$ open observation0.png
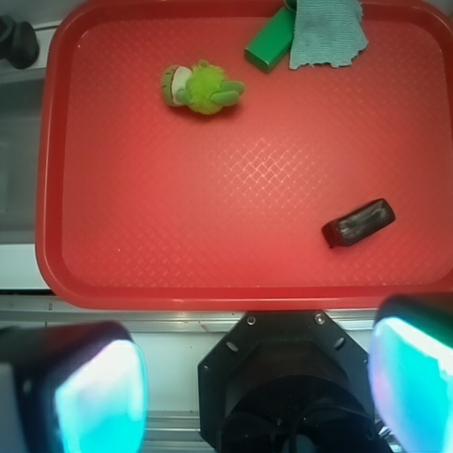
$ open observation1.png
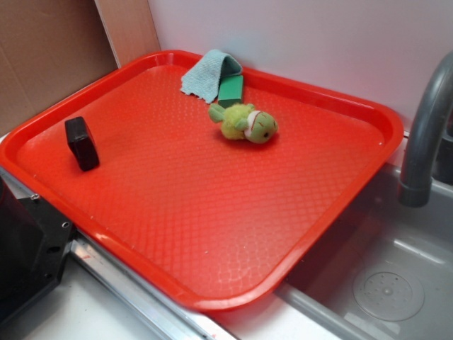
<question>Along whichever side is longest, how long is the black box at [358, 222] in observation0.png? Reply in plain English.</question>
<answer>6.1 centimetres, roughly.</answer>
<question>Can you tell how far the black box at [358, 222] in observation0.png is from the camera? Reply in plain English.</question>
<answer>About 25.3 centimetres from the camera.</answer>
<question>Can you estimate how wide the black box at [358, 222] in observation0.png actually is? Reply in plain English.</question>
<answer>I'd say 2.4 centimetres.</answer>
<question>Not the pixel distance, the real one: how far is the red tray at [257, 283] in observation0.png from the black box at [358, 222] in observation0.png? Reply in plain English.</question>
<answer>Estimated: 10.4 centimetres.</answer>
